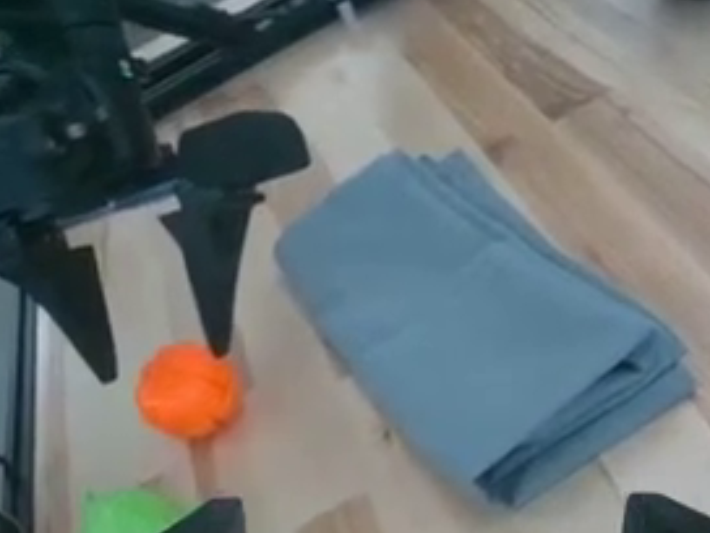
**Question:** Would tapping the green toy fruit near [129, 518] from the left move it closer to the middle of the image?
A: yes
B: no
**Answer:** A

**Question:** To centre the grey cloth near [512, 361] in the next shot, should the wrist yaw right or left?
A: left
B: right
**Answer:** B

